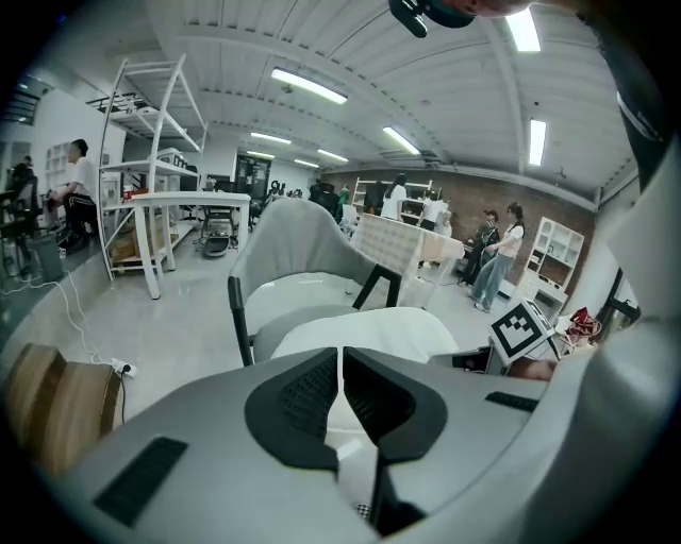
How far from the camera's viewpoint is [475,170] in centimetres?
288.6

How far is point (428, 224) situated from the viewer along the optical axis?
2851mm

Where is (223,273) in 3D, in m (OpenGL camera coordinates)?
(-1.163, -0.053, -1.431)

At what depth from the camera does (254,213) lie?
300.9 centimetres

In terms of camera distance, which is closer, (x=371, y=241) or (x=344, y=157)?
(x=371, y=241)

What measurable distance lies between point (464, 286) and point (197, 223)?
569.0cm

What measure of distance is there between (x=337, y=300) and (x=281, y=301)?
50.9cm

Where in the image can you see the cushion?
(367,330)

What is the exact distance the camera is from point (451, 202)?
362.4 centimetres

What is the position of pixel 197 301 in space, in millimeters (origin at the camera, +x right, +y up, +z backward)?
(-1085, -253, -990)

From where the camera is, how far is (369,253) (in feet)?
4.219

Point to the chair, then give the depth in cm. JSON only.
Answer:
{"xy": [288, 238], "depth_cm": 54.4}

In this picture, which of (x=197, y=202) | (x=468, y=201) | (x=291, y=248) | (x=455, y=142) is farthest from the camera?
(x=468, y=201)

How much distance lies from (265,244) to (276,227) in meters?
0.069

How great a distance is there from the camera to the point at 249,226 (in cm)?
313.8

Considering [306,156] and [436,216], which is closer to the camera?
[436,216]

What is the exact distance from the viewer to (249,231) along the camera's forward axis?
119.84 inches

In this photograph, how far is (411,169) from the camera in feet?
14.400

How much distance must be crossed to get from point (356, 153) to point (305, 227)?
5.908 meters
